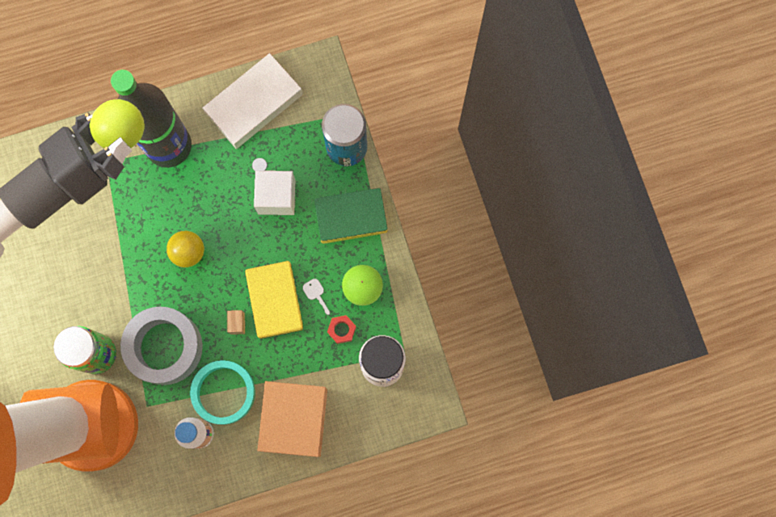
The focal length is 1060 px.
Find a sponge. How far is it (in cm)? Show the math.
Pixel: (274, 300)
Edge pixels: (267, 265), (281, 334)
Span in the image = sqrt((281 - 267)^2 + (334 - 265)^2) = 70 px
Real span: about 11.0 cm
Distance = focal length * real span / span in the image = 1060 * 11.0 / 70 = 166.6 cm
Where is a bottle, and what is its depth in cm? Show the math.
Pixel: (193, 433)
Edge pixels: (194, 418), (194, 447)
Span in the image = 447 - 418 = 29 px
Real span: about 4.3 cm
Distance = focal length * real span / span in the image = 1060 * 4.3 / 29 = 157.2 cm
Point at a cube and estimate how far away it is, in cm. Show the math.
Pixel: (274, 192)
Edge pixels: (274, 214), (275, 171)
Span in the image = sqrt((275 - 274)^2 + (214 - 171)^2) = 43 px
Real span: about 6.6 cm
Distance = focal length * real span / span in the image = 1060 * 6.6 / 43 = 162.7 cm
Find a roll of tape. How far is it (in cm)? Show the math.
Pixel: (137, 334)
Edge pixels: (125, 328), (197, 364)
Span in the image = sqrt((197 - 125)^2 + (364 - 328)^2) = 80 px
Real span: about 12.2 cm
Distance = focal length * real span / span in the image = 1060 * 12.2 / 80 = 161.7 cm
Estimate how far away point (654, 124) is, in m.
2.56
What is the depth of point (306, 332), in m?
1.65
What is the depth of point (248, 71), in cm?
169.7
